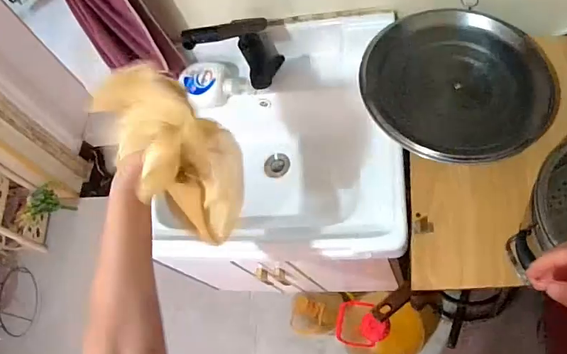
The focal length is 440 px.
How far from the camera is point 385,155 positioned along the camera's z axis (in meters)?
0.732

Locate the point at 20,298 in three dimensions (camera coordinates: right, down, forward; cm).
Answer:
(-133.3, 57.6, 182.7)

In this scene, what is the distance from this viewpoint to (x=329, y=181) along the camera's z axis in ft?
3.268

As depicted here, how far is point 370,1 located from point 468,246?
502 millimetres

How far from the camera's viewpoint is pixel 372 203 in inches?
28.96

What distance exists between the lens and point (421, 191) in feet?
2.352

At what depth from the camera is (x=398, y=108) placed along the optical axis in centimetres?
69.1

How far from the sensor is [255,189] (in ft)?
3.389

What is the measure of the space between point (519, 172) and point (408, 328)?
0.641 m

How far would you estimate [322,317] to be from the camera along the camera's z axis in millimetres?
1137

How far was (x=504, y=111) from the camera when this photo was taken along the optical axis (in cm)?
63.9

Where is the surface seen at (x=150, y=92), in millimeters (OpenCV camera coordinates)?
(-159, -97, 491)

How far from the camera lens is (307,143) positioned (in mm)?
1028

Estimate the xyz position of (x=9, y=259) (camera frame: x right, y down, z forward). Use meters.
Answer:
(-1.378, 0.391, 1.827)
